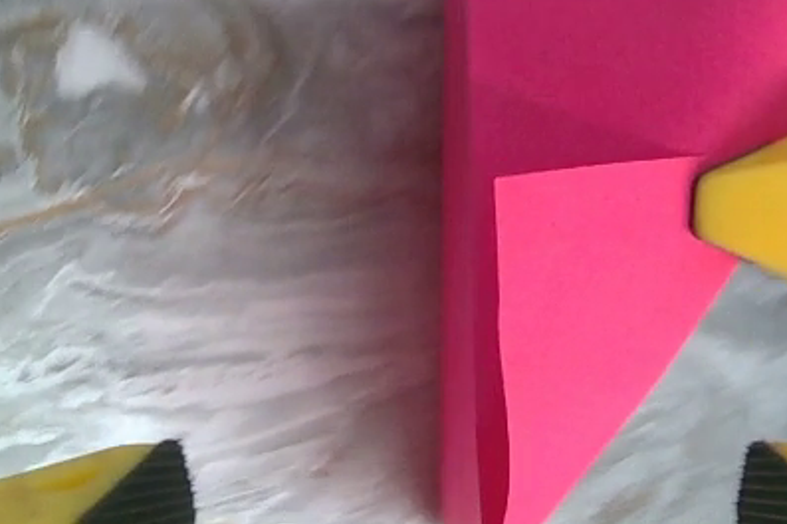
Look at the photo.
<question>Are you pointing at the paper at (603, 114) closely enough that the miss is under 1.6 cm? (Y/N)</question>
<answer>N</answer>
